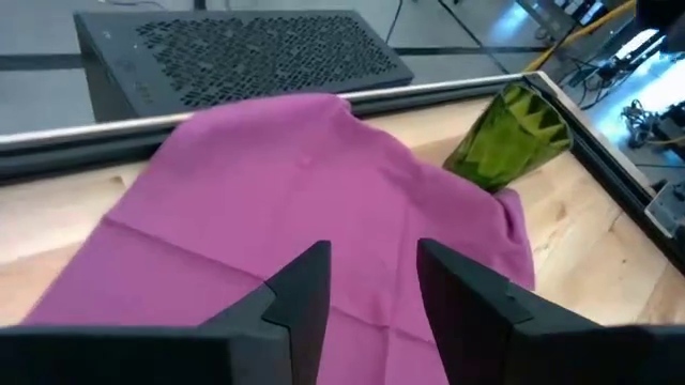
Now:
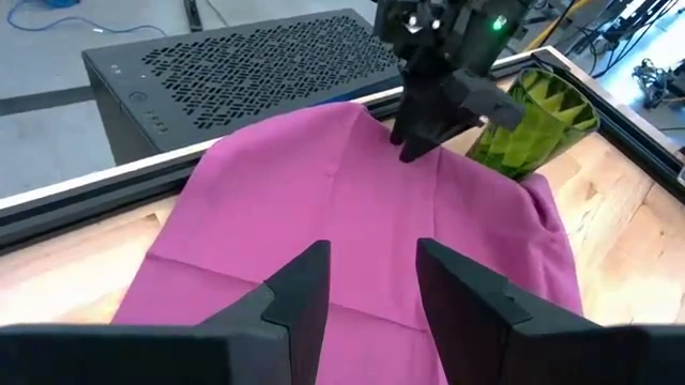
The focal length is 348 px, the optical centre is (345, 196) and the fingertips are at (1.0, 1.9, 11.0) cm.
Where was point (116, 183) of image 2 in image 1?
[84, 140]
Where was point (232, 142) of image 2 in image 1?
[211, 118]
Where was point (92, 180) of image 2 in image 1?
[61, 134]
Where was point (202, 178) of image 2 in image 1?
[174, 148]
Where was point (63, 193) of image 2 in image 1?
[28, 142]
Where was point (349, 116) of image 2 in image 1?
[330, 108]
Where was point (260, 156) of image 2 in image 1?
[237, 135]
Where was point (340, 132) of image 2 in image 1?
[320, 123]
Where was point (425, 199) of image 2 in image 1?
[398, 200]
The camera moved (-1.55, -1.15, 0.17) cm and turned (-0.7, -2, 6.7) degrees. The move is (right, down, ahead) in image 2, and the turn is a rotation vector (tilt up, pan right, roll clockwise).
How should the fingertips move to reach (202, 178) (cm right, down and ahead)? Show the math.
In image 1: (174, 148)
Lens distortion: small
Without the rotation = (174, 148) rotated by (0.7, 2, -6.7) degrees = (184, 164)
Disparity in x = 184 - 202 = -18 px
Pixels from centre = 184 - 345 = -161 px
Depth = (focal length * move right - pixels from centre * move ahead) / disparity = (348 * (-1.55) - (-161) * 0.17) / (-18) = (-539.4 - (-27.37)) / (-18) = -512.03 / (-18) = 28.4 cm
Right of the camera = (x - centre x) * depth / focal length = (202 - 345) * 28.4 / 348 = -11.7 cm
Down from the camera = (y - centre y) * depth / focal length = (178 - 196) * 28.4 / 348 = -1.5 cm
Offset = (right, down, depth) - fingertips = (-11.7, -1.5, 28.4) - (1.0, 1.9, 11.0) = (-12.7, -3.4, 17.4) cm
Between the fingers? no
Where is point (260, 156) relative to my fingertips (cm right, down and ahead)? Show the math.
In image 1: (237, 135)
Lens distortion: small
Without the rotation = (237, 135) rotated by (0.7, 2, -6.7) degrees = (243, 143)
Disparity in x = 243 - 260 = -17 px
Pixels from centre = 243 - 345 = -102 px
Depth = (focal length * move right - pixels from centre * move ahead) / disparity = (348 * (-1.55) - (-102) * 0.17) / (-17) = (-539.4 - (-17.34)) / (-17) = -522.06 / (-17) = 30.7 cm
Right of the camera = (x - centre x) * depth / focal length = (260 - 345) * 30.7 / 348 = -7.5 cm
Down from the camera = (y - centre y) * depth / focal length = (156 - 196) * 30.7 / 348 = -3.5 cm
Offset = (right, down, depth) - fingertips = (-7.5, -3.5, 30.7) - (1.0, 1.9, 11.0) = (-8.5, -5.4, 19.7) cm
Between the fingers? no
